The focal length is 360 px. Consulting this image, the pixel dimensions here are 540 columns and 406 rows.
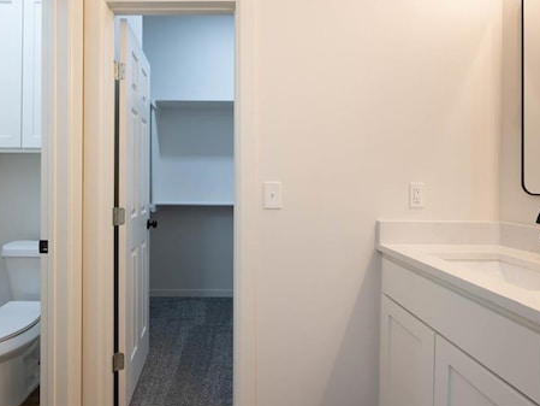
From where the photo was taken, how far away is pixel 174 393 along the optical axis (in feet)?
6.46

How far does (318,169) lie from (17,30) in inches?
71.0

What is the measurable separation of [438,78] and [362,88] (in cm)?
34

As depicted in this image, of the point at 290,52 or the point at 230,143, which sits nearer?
the point at 290,52

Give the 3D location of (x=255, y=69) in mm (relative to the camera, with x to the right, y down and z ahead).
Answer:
(-67, -587, 1549)

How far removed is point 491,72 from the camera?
1.66 metres

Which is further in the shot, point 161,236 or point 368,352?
point 161,236

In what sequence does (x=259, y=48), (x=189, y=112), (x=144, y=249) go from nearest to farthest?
(x=259, y=48) < (x=144, y=249) < (x=189, y=112)

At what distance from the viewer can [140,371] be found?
209cm

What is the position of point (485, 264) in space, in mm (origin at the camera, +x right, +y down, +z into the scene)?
(855, 242, 1530)

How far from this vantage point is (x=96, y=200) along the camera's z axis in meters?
1.51

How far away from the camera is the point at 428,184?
1.68m

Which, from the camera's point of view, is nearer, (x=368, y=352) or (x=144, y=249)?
(x=368, y=352)

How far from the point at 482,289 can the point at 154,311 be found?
2.80 m

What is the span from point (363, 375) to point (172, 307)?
2050 mm

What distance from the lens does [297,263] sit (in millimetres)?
1636

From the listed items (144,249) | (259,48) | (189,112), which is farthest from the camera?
(189,112)

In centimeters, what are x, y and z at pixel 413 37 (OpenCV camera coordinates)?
(63, -73, 162)

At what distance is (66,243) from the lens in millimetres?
1407

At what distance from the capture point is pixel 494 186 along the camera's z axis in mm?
1706

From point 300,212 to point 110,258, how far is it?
882mm

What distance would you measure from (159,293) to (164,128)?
1.63 m

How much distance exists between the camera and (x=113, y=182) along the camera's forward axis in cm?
161
